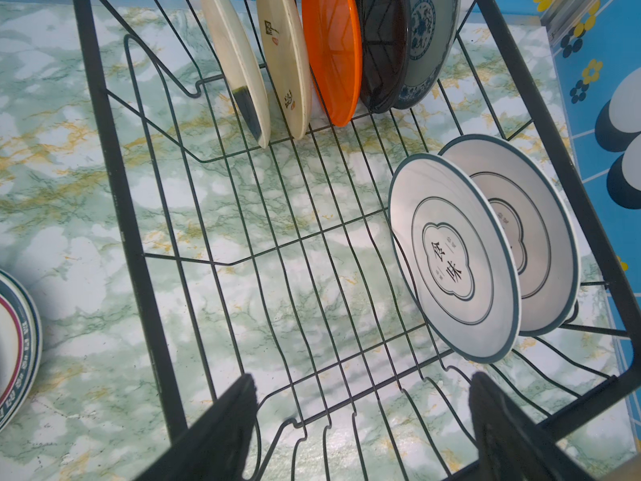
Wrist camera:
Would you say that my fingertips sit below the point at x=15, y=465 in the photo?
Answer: no
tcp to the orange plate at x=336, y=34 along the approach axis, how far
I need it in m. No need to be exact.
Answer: 0.25
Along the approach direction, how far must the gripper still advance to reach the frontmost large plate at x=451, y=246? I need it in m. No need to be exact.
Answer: 0.14
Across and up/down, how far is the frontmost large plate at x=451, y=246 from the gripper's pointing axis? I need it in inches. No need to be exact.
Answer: right 3; down 1
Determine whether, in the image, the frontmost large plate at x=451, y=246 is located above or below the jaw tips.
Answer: above
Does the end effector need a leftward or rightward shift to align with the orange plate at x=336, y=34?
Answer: left
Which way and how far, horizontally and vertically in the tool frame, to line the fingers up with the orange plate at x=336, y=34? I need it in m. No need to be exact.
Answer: left 0.02; up 0.13
